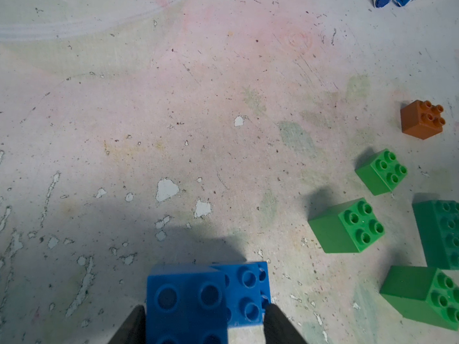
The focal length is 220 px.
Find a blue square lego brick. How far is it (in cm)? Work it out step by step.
Pixel: (185, 319)
Opposite edges: (146, 315), (225, 314)
Apparent size = √((225 - 146)² + (315 - 314)²) = 79 px
True size ≈ 2.7 cm
Depth = focal length × true size / apparent size = 220 × 2.7 / 79 = 7.5 cm
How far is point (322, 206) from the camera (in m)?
0.213
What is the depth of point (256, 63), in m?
0.240
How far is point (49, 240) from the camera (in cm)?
16.4
